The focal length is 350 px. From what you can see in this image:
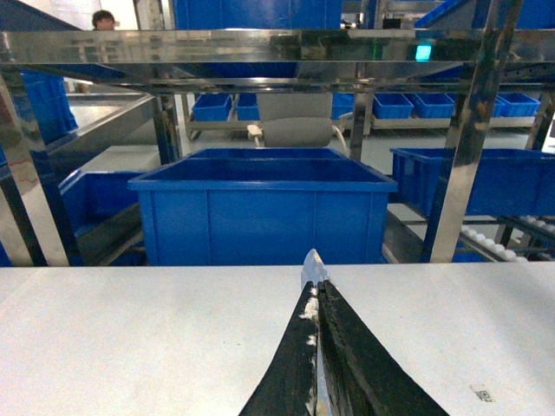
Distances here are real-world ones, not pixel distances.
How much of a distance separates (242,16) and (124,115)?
1.437 feet

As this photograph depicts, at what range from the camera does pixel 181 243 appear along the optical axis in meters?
0.65

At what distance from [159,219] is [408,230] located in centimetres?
49.6

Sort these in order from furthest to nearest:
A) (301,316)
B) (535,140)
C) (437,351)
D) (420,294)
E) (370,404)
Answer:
(535,140) → (420,294) → (437,351) → (301,316) → (370,404)

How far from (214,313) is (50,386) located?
7.91 inches

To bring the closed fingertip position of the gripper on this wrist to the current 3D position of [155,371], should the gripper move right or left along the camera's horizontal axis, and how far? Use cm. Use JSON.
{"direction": "left", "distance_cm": 16.1}

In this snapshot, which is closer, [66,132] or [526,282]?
[526,282]

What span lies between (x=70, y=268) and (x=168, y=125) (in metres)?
0.73

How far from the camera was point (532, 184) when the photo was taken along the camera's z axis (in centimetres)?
99.9

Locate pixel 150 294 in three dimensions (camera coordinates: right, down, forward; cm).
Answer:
(-20.6, 12.1, 52.3)

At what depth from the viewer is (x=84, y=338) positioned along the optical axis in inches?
17.49

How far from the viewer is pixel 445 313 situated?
489 millimetres

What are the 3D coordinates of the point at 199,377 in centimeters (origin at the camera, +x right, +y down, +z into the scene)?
(-10.0, 18.9, 40.0)

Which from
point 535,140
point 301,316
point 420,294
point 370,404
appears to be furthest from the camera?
point 535,140

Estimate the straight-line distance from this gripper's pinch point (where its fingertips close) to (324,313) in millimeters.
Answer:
11

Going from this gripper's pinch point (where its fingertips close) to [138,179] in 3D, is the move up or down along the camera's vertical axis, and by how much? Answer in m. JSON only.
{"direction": "up", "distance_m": 0.084}

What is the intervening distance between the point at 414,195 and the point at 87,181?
1260 mm

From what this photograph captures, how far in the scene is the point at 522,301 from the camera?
50.9 centimetres

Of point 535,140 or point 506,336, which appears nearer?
point 506,336

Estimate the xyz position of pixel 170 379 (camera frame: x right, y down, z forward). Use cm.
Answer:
(-13.3, 18.9, 39.5)

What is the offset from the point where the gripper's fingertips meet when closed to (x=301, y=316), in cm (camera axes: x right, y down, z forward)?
(-0.5, 0.1, -1.9)

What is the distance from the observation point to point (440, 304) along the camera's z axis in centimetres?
50.5

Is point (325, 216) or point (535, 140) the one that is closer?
point (325, 216)

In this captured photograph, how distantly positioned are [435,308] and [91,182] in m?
1.40

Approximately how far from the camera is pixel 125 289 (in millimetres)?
531

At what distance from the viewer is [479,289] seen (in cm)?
53.3

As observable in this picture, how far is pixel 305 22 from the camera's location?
27.22 inches
